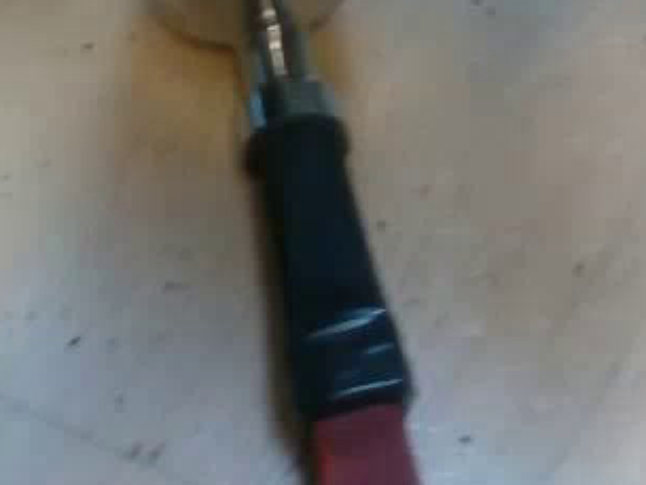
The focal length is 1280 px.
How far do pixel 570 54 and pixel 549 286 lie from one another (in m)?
0.066

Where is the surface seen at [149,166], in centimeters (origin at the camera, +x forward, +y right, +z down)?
(32.0, -4.4, -1.9)

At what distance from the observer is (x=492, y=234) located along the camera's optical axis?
0.316 meters

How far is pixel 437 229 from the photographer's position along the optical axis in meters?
0.315

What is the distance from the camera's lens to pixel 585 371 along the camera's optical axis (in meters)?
0.303

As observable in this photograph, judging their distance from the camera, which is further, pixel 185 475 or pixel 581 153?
pixel 581 153

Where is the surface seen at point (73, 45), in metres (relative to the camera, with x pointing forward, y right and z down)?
(0.333, -0.066, -0.052)

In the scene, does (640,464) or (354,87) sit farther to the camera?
(354,87)

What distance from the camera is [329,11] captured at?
329mm

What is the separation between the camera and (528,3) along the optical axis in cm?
34.3

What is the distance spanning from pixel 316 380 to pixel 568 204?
0.088 meters

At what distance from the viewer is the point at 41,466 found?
28.9 centimetres

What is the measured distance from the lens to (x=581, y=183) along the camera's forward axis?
32.2cm

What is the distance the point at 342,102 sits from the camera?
1.079ft

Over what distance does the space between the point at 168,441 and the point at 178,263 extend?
44 mm

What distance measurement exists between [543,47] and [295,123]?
0.261ft

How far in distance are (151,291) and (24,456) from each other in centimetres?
4.8

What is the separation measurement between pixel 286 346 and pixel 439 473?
47mm

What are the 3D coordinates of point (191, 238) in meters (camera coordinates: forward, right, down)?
(0.312, -0.032, -0.001)

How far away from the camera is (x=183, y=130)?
12.77 inches
